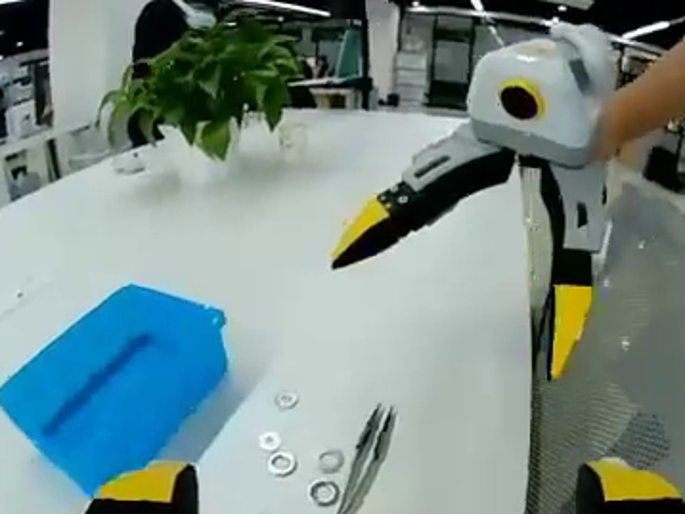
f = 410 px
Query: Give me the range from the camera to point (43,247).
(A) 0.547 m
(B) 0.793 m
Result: A
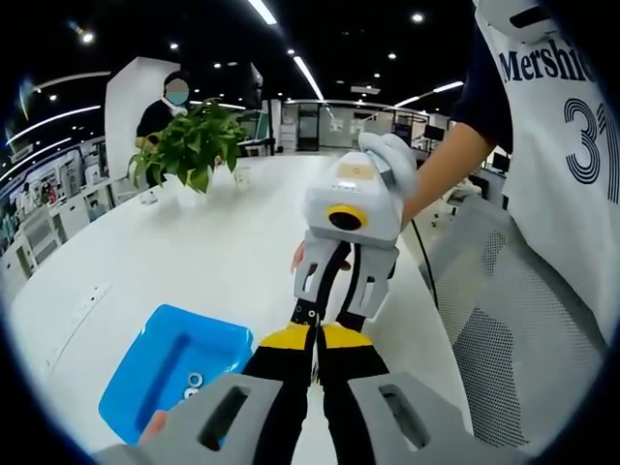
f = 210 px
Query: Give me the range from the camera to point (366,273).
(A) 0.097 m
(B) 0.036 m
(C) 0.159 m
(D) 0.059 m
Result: C
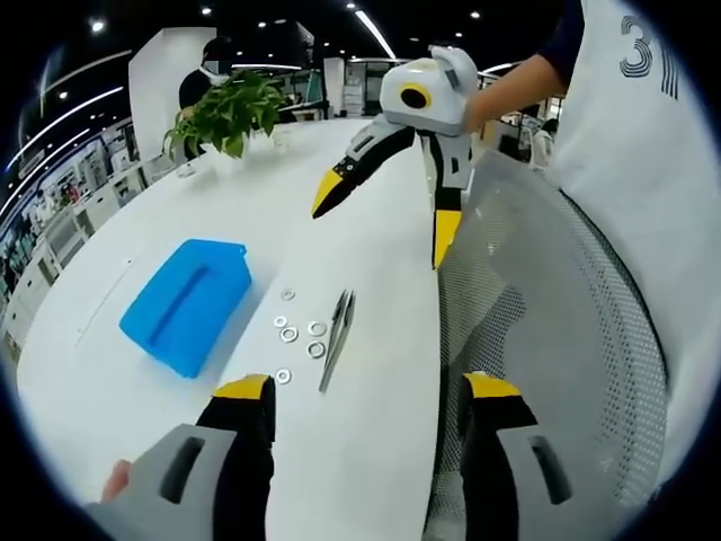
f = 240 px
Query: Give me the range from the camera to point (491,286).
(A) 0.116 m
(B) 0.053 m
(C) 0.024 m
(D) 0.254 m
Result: D
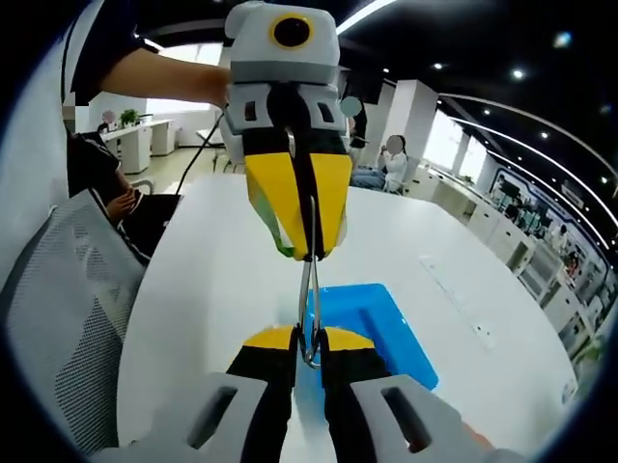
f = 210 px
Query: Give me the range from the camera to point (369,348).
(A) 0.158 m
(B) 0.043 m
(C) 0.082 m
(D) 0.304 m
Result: C
